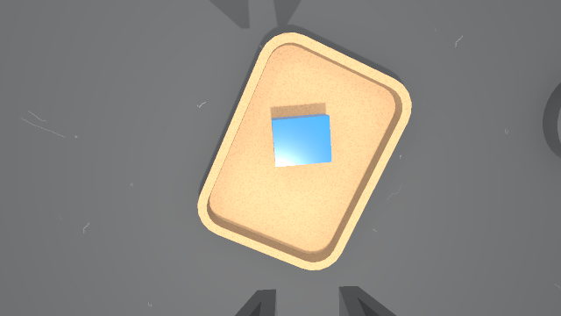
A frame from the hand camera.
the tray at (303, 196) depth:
329 millimeters
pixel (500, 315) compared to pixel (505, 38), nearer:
pixel (505, 38)
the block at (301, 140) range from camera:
293 millimeters
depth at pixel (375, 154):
321 millimeters
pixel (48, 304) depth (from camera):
341 millimeters
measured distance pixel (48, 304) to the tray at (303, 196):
261 millimeters
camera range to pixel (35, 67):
301 millimeters
